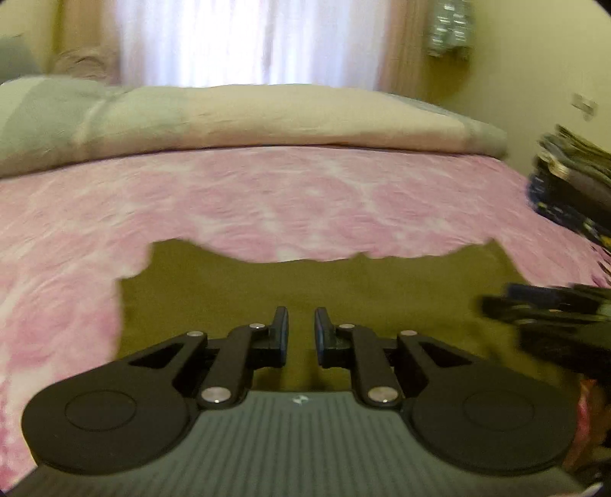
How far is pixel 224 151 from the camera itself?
0.604 metres

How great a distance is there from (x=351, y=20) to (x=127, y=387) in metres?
2.131

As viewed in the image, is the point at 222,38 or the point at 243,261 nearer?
the point at 243,261

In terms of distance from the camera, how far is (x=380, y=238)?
36.3cm

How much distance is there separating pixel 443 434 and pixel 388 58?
7.173 feet

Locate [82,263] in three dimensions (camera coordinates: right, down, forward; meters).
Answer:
(-0.247, 0.022, 0.257)

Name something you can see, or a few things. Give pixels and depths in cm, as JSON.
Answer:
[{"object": "olive-green garment", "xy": [324, 283], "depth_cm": 24.0}, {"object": "pink rose-patterned bedspread", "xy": [267, 199], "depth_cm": 43.4}]

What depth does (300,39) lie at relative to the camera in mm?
1501

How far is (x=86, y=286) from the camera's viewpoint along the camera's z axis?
0.230 m

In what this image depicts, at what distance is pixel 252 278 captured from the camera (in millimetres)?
234

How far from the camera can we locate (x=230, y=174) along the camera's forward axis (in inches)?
19.72

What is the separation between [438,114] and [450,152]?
15.3 cm

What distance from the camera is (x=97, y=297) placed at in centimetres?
22.2

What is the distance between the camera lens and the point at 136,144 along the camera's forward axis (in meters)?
0.544

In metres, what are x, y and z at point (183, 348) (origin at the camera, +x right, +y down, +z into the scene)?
(-0.037, 0.033, 0.081)

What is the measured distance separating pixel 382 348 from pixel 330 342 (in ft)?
0.068

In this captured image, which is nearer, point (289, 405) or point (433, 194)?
point (289, 405)
